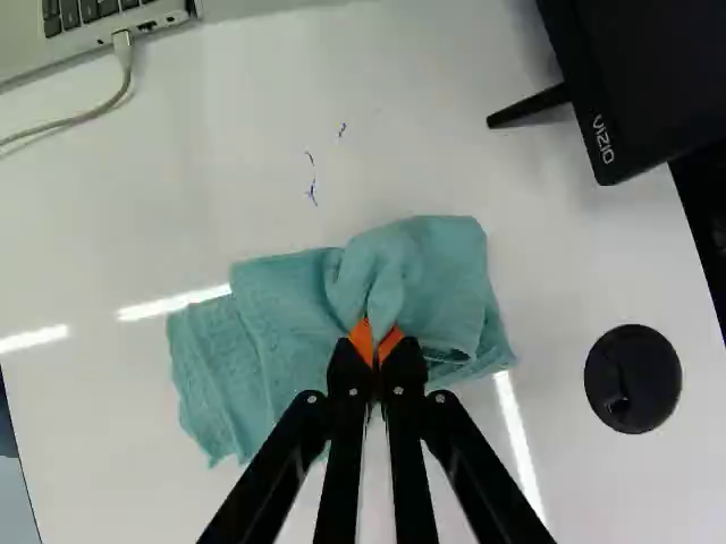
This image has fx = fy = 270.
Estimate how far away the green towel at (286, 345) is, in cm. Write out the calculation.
Real size ≈ 24.1 cm
Edges: (175, 385), (486, 274)
Size in pixels = √((486 - 175)² + (385 - 274)²) = 330 px
Distance = focal length × real size / size in pixels = 270 × 24.1 / 330 = 19.7 cm
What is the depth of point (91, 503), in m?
0.198
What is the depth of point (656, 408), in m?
0.218
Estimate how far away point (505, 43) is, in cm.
24.1
